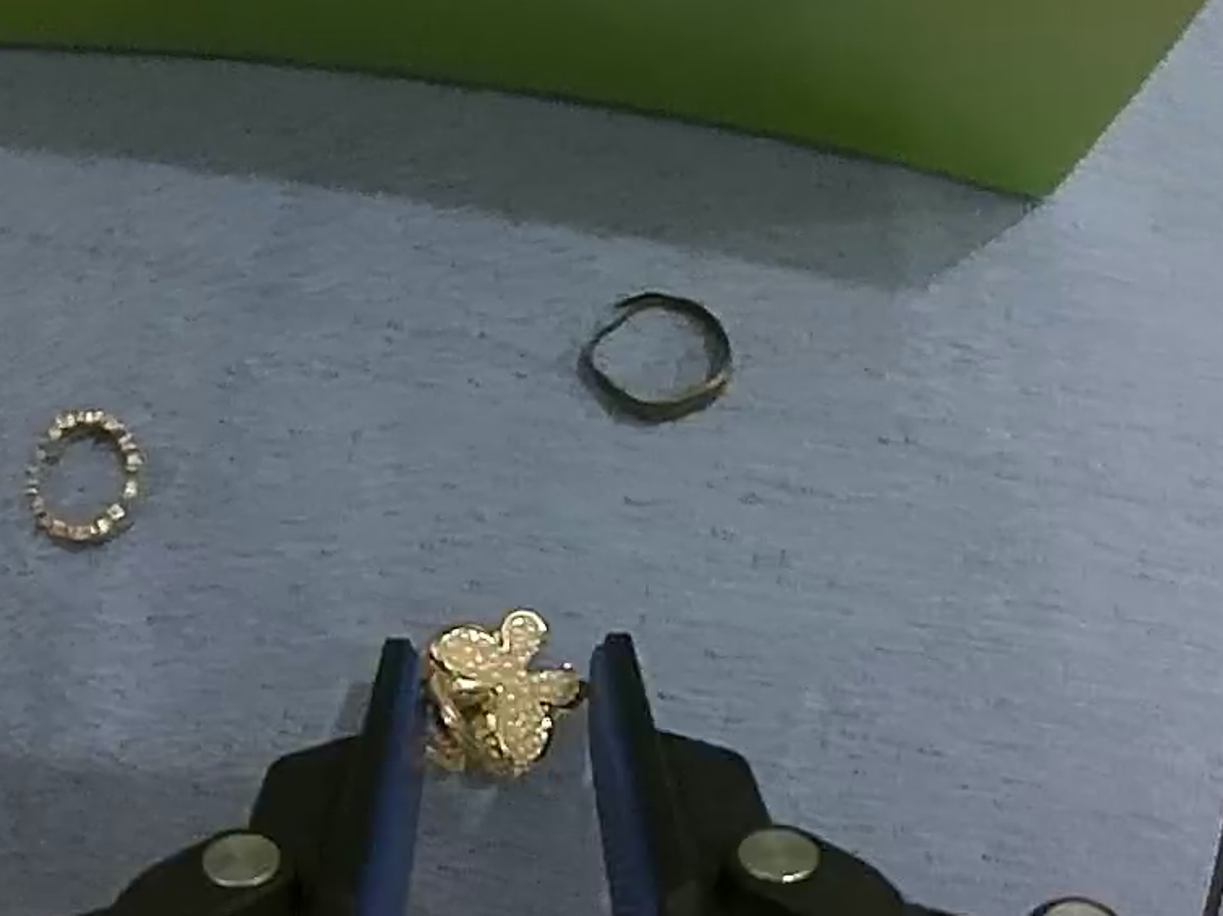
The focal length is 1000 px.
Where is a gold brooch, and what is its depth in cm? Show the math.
Pixel: (495, 702)
Opposite edges: (501, 622), (511, 776)
Size in the image = sqrt((511 - 501)^2 + (776 - 622)^2) = 154 px
True size ≈ 2.1 cm
Distance = focal length * true size / size in the image = 1000 * 2.1 / 154 = 13.6 cm
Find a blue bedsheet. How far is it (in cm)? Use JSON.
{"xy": [1055, 571], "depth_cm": 13.8}
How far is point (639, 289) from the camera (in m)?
0.155
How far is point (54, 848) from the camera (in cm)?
14.0
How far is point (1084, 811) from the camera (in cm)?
12.7
